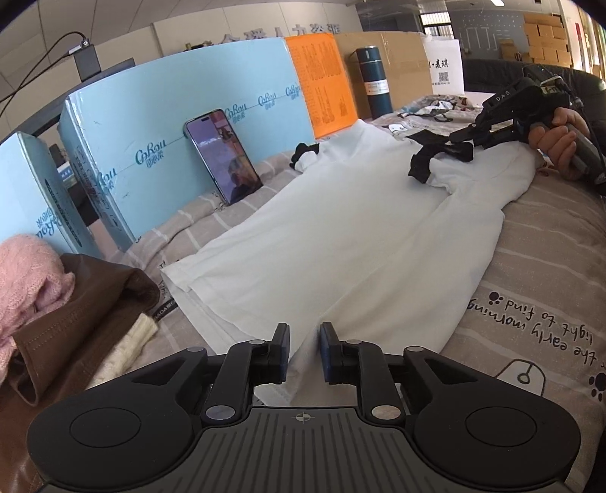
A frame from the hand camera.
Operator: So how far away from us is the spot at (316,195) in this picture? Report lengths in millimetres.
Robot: ~338 mm
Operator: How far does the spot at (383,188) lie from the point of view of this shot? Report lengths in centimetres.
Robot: ~31.3 cm
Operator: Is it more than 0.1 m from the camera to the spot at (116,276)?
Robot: yes
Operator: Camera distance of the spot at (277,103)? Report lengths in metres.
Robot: ~0.495 m
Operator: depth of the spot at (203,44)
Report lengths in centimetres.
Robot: ~294.0 cm
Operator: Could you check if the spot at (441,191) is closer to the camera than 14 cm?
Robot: no
